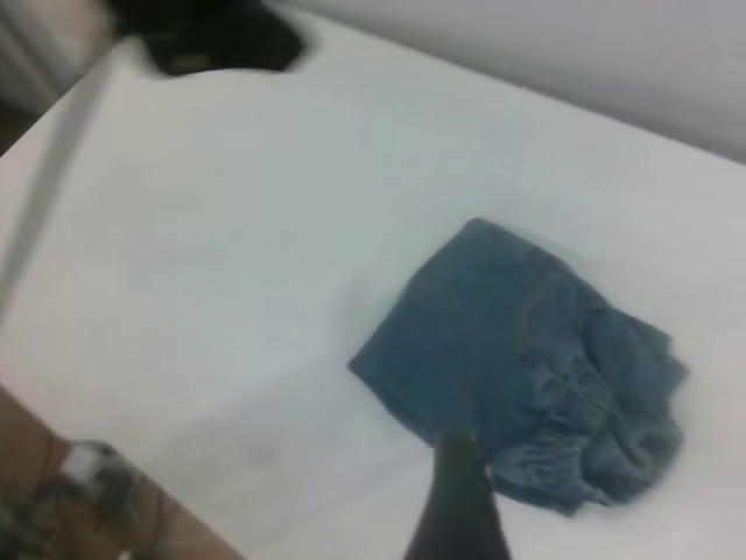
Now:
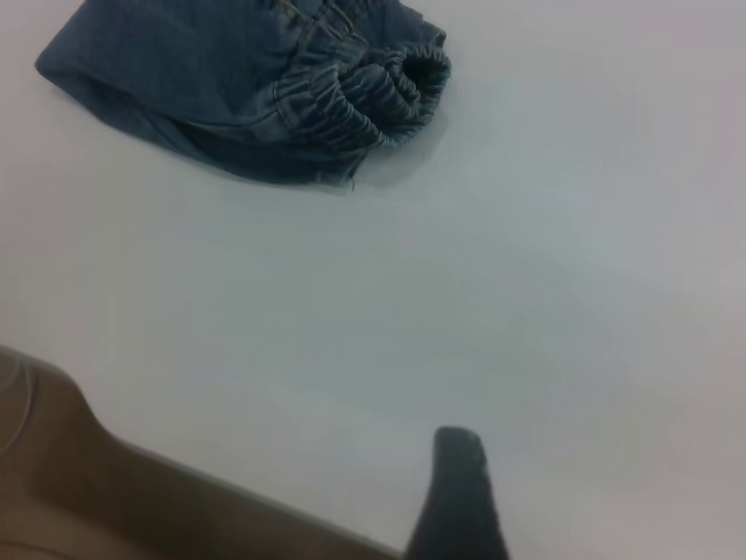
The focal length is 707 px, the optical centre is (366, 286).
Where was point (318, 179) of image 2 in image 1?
[555, 507]
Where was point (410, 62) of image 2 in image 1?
[646, 438]
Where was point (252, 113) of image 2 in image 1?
[504, 466]
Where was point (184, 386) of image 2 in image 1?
out of view
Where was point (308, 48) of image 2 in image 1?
[557, 411]
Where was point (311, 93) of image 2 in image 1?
[554, 470]
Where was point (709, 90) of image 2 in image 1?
out of view
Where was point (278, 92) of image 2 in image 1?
[527, 457]
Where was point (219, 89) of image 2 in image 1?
[481, 432]
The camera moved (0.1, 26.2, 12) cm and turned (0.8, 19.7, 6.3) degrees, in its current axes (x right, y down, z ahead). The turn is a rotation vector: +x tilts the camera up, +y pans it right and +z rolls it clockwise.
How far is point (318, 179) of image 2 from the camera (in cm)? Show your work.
Same point in image 1: (555, 507)
Lens distortion: small
Without the rotation = (555, 507) rotated by (-0.8, -19.7, -6.3) degrees = (331, 502)
Parallax in y = 502 − 179 = 323 px
Pixels from centre = 502 − 286 = 216 px
Depth = (focal length × move down − pixels from centre × move ahead) ÷ parallax = (707 × 26.2 − 216 × 12) ÷ 323 = (18523.4 − 2592) ÷ 323 = 15931.4 ÷ 323 = 49.3 cm
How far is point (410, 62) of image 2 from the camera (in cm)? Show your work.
Same point in image 1: (646, 438)
Lens distortion: small
Without the rotation = (646, 438) rotated by (-0.8, -19.7, -6.3) degrees = (404, 420)
Parallax in y = 420 − 62 = 358 px
Pixels from centre = 420 − 286 = 134 px
Depth = (focal length × move down − pixels from centre × move ahead) ÷ parallax = (707 × 26.2 − 134 × 12) ÷ 358 = (18523.4 − 1608) ÷ 358 = 16915.4 ÷ 358 = 47.2 cm
